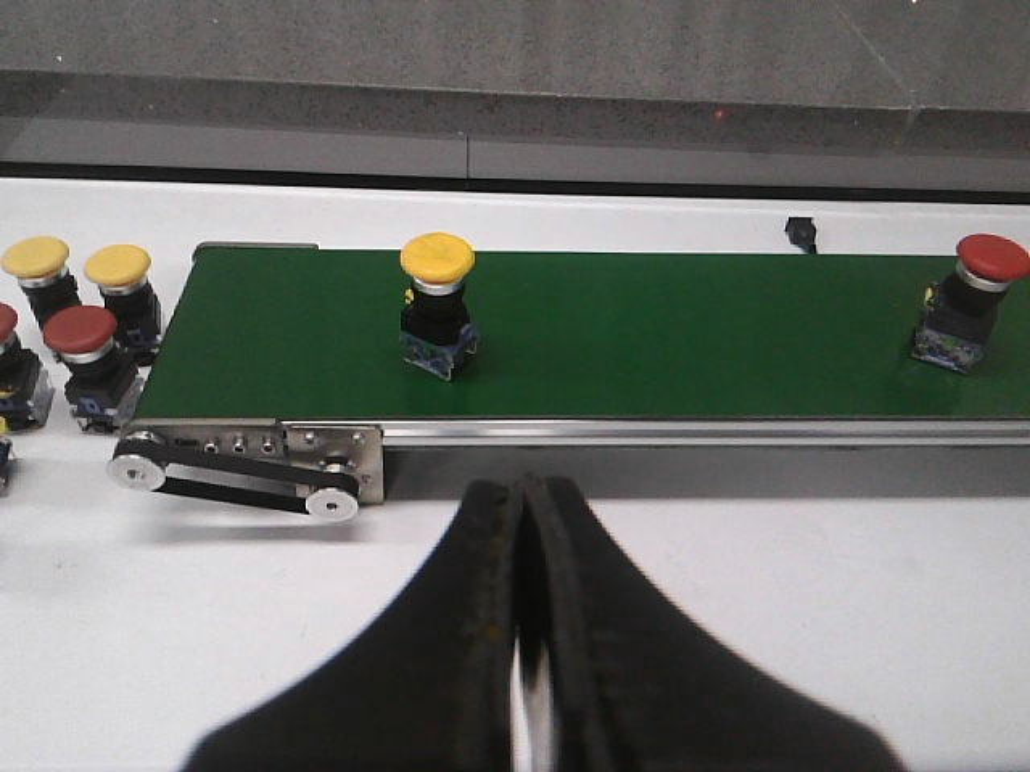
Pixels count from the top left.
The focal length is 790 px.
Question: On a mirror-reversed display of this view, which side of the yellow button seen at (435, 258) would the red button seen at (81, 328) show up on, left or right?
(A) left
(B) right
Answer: B

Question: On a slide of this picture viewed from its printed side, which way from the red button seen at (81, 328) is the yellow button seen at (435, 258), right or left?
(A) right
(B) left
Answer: A

